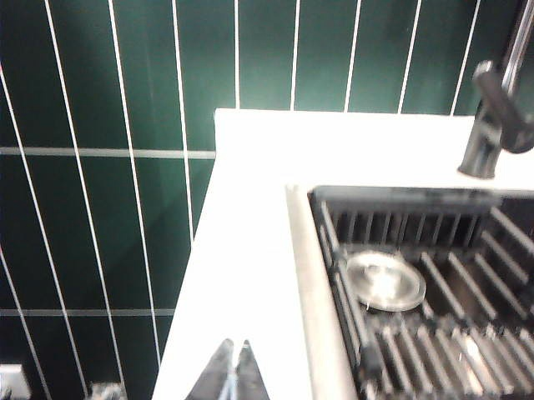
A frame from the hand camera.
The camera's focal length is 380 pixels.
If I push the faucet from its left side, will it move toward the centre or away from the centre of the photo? Away from the centre.
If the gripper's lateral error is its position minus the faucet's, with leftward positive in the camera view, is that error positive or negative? Positive.
